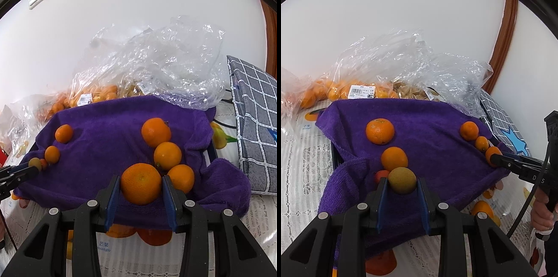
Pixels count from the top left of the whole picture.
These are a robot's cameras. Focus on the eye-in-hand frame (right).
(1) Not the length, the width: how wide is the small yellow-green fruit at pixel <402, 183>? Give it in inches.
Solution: 1.0 in
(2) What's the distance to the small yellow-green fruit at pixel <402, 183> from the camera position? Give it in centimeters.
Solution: 11.1 cm
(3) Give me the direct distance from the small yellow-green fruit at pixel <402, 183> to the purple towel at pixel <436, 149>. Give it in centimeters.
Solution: 12.2 cm
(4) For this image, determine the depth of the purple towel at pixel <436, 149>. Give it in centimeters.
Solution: 21.5 cm
